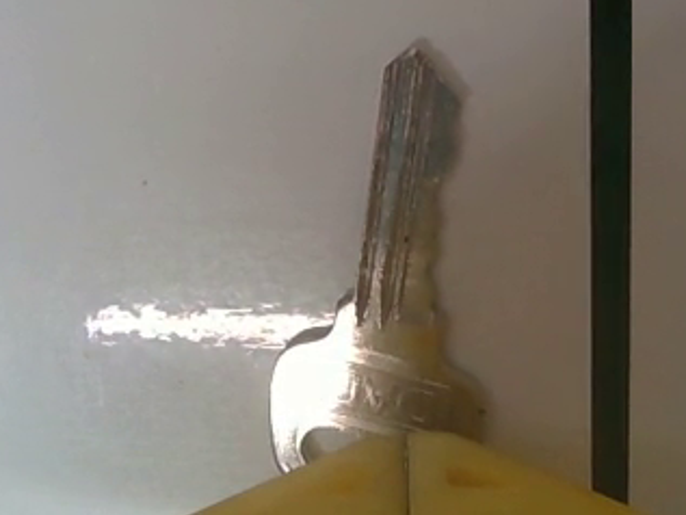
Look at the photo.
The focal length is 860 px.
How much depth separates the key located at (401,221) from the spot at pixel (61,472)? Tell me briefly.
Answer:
Looks like 2.5 centimetres.
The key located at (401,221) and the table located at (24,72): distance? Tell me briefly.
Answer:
Just about 4.7 centimetres.
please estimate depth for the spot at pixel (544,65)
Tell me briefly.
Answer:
Somewhere near 8.2 centimetres.
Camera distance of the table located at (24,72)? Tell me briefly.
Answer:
Estimated at 9.8 centimetres.
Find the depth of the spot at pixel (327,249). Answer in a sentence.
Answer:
The camera is 9.6 centimetres from the spot at pixel (327,249).
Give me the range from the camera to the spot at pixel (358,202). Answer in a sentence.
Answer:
I'd say 9.3 centimetres.
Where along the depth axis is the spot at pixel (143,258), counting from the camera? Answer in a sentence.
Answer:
The depth is 10.2 centimetres.
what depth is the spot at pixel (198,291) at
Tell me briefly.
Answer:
Around 10.2 centimetres.
